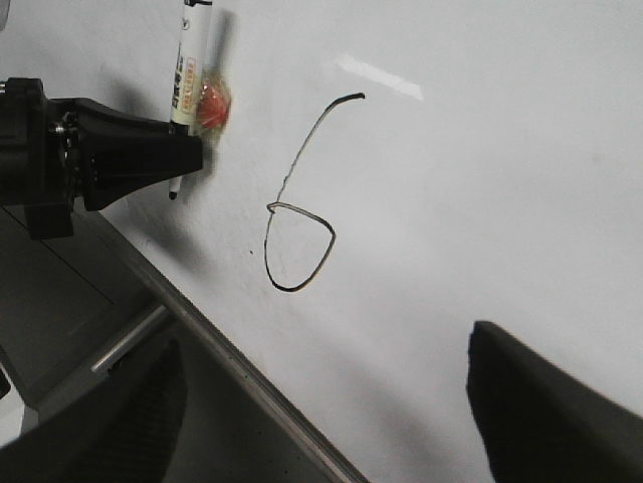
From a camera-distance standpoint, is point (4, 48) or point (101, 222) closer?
point (101, 222)

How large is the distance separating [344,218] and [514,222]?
0.303 feet

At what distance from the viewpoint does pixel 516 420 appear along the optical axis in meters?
0.09

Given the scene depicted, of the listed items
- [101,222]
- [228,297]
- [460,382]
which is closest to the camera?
[460,382]

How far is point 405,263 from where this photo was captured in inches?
9.58

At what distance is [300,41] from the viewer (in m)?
0.27

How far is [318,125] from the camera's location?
27.0 centimetres

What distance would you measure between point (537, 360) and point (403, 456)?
0.618 feet

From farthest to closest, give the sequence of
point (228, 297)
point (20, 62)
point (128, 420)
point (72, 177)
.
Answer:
1. point (20, 62)
2. point (228, 297)
3. point (72, 177)
4. point (128, 420)

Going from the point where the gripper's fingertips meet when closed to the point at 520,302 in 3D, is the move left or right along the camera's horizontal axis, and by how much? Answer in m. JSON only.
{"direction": "right", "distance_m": 0.081}

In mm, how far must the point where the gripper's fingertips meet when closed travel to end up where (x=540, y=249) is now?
121

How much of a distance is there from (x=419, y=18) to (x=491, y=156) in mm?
71

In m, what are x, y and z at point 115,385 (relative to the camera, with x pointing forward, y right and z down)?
(0.087, -0.037, 0.027)

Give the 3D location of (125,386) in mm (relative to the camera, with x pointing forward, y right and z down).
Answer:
(86, -35, 27)

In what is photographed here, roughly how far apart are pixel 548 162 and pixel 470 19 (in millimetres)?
68

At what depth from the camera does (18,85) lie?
25.9 cm

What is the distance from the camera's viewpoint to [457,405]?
23.3 cm

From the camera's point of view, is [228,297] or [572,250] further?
[228,297]

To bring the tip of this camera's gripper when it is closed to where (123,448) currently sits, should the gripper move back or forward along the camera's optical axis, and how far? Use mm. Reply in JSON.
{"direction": "back", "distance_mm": 34}

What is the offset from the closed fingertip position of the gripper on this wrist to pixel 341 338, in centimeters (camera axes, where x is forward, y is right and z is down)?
(16.2, 0.8, 2.9)

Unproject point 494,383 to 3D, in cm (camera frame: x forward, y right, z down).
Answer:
(10.0, 3.4, 3.1)

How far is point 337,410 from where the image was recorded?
28.7cm

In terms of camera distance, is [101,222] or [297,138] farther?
[101,222]

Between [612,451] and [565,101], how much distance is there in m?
0.15

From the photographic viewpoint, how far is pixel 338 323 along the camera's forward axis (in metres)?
0.28

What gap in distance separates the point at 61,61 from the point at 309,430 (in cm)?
41.4

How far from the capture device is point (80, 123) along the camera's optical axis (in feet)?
0.89
